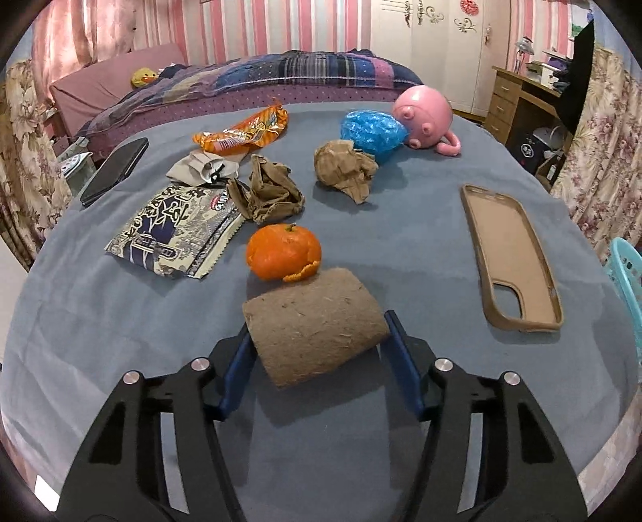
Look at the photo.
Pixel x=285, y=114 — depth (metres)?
approx. 0.292 m

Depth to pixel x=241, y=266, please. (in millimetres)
approx. 151 mm

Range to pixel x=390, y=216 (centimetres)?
approx. 18.1 cm

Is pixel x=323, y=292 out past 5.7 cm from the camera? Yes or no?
yes

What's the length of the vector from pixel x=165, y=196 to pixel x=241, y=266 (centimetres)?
approx. 10.9 cm

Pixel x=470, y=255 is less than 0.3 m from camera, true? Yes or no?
yes

